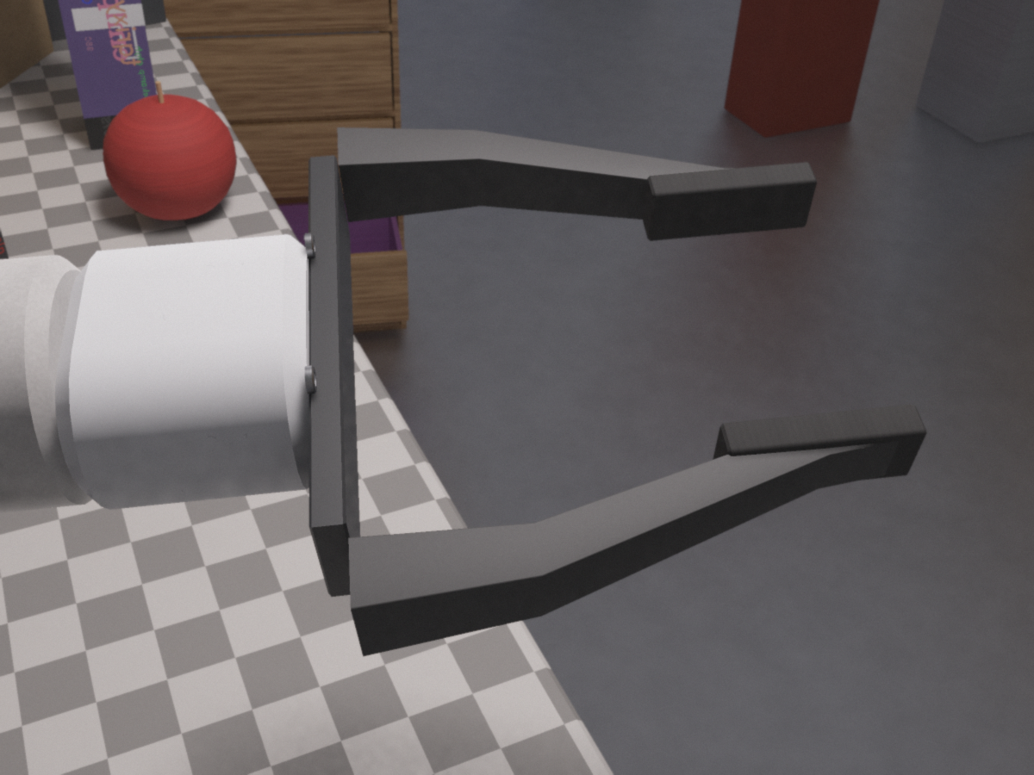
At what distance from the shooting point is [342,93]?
1736 mm

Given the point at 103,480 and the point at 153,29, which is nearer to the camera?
the point at 103,480

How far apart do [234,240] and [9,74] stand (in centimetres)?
56.6

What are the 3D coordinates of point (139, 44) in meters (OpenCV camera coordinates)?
(-0.203, -0.184, 0.599)

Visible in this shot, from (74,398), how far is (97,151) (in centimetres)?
48.1

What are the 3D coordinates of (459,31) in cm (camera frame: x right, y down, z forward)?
(-16.6, -103.1, 322.5)

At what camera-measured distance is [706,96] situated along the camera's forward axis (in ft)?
9.591

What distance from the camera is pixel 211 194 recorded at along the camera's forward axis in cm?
54.9

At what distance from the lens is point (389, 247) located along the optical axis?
195.4 centimetres

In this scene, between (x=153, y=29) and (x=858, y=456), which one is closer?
(x=858, y=456)

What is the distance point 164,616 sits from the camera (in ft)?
1.204

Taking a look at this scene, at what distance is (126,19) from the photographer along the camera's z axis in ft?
1.932

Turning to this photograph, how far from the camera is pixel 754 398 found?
1.922 metres

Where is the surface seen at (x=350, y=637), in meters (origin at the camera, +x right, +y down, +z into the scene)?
(-0.054, 0.081, 0.363)

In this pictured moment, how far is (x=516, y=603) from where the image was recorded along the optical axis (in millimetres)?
183

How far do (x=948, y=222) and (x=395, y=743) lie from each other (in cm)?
236.9

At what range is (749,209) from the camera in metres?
0.241

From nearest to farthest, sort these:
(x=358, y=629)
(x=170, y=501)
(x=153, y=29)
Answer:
(x=358, y=629) < (x=170, y=501) < (x=153, y=29)

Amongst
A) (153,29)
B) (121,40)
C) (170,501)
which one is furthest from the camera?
(153,29)

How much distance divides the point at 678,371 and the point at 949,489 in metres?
0.490

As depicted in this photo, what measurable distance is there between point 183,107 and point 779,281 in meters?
1.819

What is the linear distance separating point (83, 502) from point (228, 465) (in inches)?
1.41

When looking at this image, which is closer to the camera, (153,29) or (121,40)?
(121,40)
